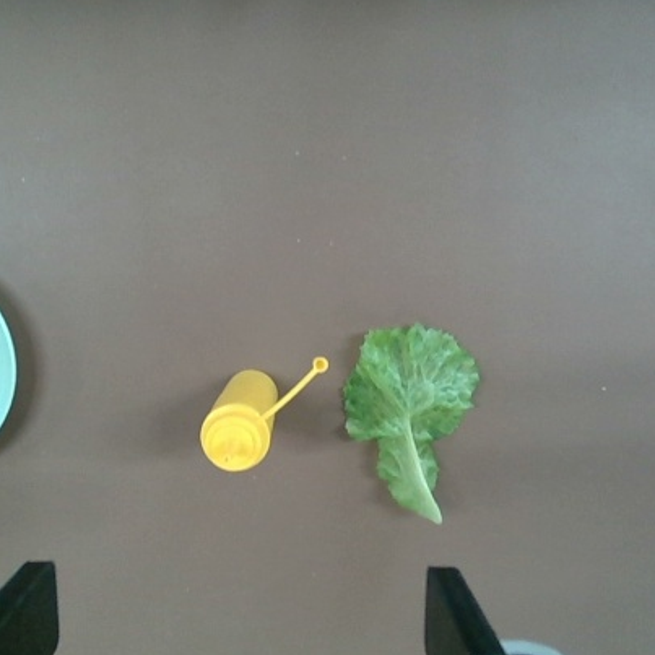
If the frame were rotated by two half-turns, where would the yellow squeeze bottle near (239,423) sit relative to the green lettuce leaf, left or right?
Left.

If the green lettuce leaf were pushed toward the right edge of the photo, would it get horizontally farther from the yellow squeeze bottle near (239,423)?
Yes.

